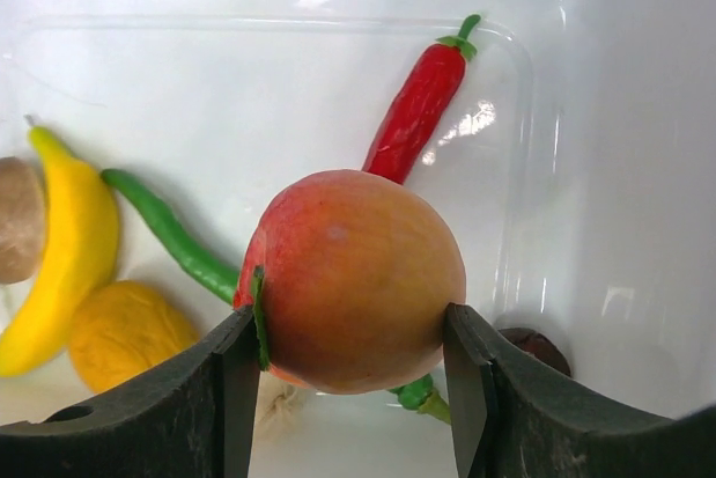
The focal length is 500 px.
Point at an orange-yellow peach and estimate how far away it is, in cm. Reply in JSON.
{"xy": [353, 247], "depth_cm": 12.7}
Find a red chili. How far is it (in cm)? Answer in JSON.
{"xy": [418, 105], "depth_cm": 25.0}
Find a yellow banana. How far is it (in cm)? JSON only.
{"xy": [81, 220], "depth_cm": 28.4}
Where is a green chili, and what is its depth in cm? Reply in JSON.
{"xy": [207, 270], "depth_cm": 28.9}
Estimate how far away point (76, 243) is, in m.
0.283
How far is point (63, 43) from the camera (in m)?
0.296
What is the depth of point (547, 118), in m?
0.263
